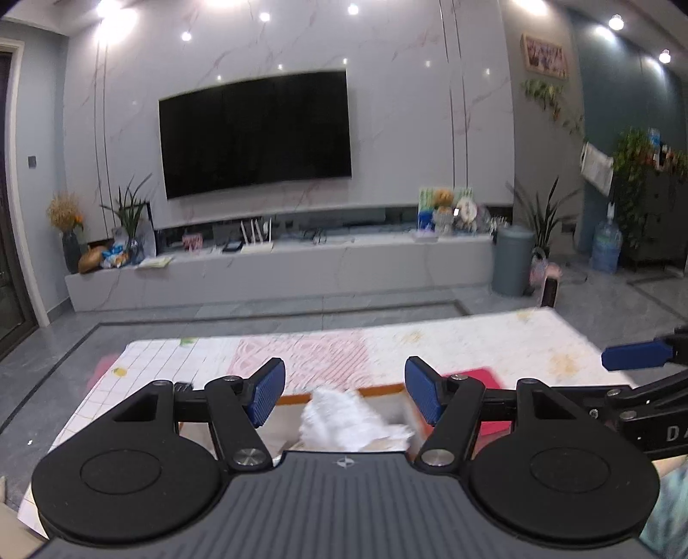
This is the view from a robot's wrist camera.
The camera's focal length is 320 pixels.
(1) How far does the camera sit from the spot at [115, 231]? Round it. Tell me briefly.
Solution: Depth: 1.9 m.
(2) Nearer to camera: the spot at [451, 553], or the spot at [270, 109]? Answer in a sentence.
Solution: The nearer one is the spot at [451, 553].
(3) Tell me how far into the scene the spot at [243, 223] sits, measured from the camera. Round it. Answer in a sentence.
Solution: It's about 1.9 m away.
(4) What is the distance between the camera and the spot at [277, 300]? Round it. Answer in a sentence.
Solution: The spot at [277, 300] sits about 1.9 m away.
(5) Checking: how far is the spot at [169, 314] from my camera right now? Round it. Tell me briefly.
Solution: About 1.8 m.
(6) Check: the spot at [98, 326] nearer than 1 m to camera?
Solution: No
